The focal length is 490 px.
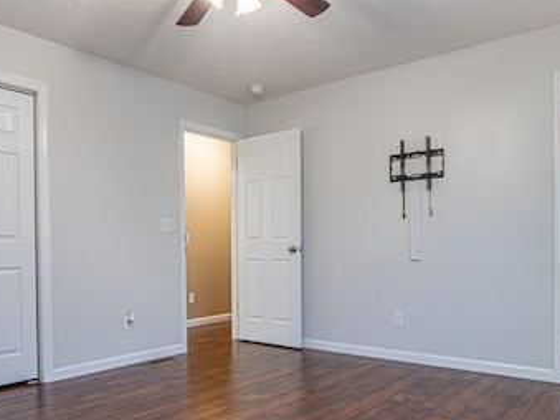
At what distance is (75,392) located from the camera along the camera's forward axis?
306 cm

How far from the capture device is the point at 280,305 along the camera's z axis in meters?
4.65

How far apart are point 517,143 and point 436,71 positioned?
854 millimetres

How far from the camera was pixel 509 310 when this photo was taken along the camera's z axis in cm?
366

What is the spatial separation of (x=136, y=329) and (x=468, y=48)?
3417 mm

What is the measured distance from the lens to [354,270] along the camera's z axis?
4.40m

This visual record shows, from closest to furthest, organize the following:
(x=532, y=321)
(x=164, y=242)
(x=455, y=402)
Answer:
(x=455, y=402), (x=532, y=321), (x=164, y=242)

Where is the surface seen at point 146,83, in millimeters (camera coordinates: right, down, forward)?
(-1152, -1061, 4204)

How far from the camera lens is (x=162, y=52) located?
3.78 m

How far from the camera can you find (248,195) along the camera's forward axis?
4986 millimetres

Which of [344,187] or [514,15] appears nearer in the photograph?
[514,15]

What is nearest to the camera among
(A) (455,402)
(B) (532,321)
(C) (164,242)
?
(A) (455,402)

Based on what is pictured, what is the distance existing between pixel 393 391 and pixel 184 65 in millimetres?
2950

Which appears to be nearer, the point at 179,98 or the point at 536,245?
the point at 536,245

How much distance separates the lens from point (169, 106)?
14.5 feet

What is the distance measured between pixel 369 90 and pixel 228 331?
9.78 feet

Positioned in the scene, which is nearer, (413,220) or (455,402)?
(455,402)

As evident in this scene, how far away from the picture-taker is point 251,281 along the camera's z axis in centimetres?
490

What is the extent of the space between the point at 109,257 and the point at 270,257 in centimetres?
159

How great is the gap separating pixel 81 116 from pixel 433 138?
2.76m

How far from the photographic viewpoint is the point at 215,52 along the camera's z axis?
12.5 feet

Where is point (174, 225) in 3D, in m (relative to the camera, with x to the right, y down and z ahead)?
(-0.96, 0.15, 4.35)

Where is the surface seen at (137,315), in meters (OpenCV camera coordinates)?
(-1.20, 0.89, 3.96)
